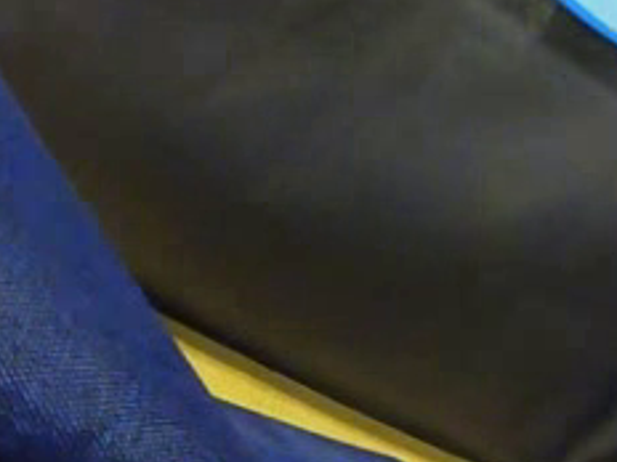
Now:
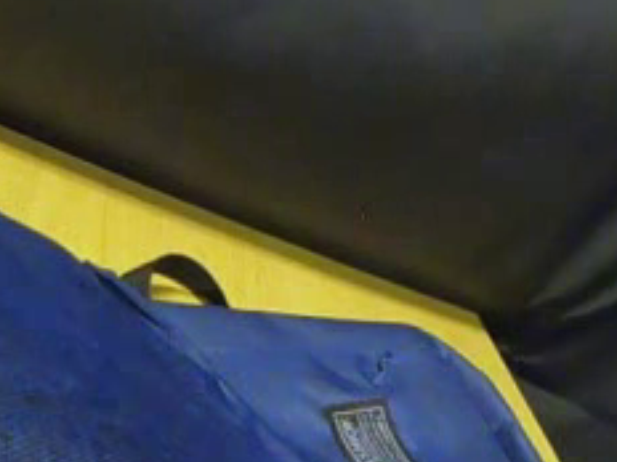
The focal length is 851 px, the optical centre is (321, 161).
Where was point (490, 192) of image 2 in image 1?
[516, 355]
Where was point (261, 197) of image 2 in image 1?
[286, 342]
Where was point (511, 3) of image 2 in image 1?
[546, 166]
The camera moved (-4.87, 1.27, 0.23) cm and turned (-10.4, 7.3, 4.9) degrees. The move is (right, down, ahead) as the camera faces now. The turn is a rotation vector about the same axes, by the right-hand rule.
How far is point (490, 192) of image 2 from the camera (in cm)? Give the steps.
Match in image 1: (516, 355)
Lens distortion: too large to triangulate
Depth ≈ 57.2 cm
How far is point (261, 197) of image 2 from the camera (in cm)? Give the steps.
Match in image 1: (286, 342)
Lens distortion: too large to triangulate
Depth ≈ 54.8 cm
